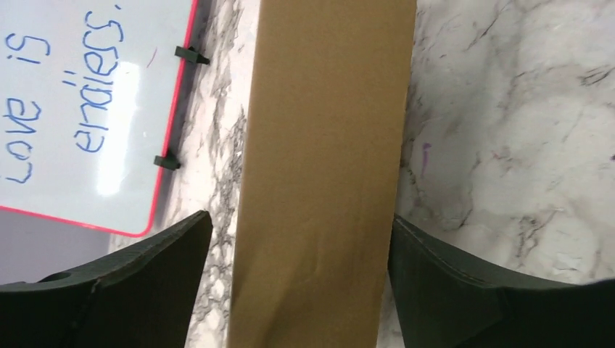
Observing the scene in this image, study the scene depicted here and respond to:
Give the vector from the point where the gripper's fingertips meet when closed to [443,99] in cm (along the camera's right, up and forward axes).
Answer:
(10.4, 7.5, 7.7)

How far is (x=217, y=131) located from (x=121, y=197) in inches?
7.39

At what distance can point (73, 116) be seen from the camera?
419 mm

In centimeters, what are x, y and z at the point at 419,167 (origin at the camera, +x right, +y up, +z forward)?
(8.2, 0.7, 23.7)

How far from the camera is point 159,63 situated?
41.3 centimetres

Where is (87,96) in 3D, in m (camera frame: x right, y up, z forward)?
(-0.298, 0.108, 0.415)

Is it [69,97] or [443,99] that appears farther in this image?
[69,97]

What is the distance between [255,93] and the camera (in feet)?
0.393

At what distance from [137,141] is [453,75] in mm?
406

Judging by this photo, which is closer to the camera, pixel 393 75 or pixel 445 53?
pixel 393 75

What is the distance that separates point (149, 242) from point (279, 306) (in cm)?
5.6

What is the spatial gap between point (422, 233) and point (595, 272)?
139 mm

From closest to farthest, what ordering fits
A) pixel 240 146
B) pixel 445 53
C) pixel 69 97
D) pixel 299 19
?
pixel 299 19 < pixel 445 53 < pixel 240 146 < pixel 69 97

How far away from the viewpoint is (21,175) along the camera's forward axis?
1.418 ft

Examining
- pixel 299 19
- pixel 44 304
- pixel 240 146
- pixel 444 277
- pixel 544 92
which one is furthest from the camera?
pixel 240 146

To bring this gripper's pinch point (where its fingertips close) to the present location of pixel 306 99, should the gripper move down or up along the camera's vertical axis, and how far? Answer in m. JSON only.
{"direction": "up", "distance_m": 0.049}

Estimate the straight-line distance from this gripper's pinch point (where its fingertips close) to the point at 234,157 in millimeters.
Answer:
251

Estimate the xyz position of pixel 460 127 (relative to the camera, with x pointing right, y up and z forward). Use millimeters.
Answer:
(105, 35, 219)

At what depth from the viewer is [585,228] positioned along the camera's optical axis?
0.575 ft

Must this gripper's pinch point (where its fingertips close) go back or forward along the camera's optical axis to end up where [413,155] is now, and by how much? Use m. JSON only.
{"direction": "forward", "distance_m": 0.091}

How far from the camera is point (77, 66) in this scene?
403mm

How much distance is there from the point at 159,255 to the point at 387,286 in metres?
0.199

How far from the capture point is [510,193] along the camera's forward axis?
0.198 meters

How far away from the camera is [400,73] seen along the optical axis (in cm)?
12.3

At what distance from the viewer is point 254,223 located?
124 millimetres

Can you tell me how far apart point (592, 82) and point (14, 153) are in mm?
614

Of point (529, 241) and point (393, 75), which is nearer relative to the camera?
point (393, 75)
